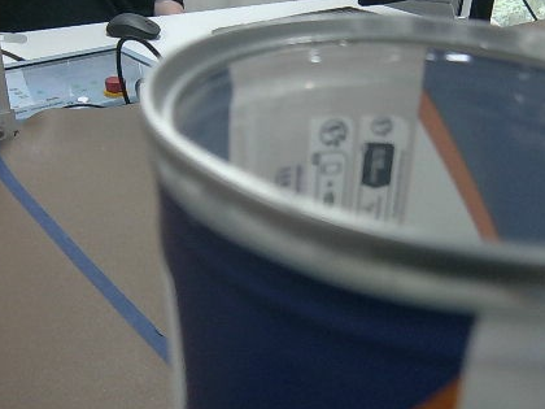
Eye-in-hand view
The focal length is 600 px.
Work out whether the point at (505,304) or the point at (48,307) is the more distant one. the point at (48,307)
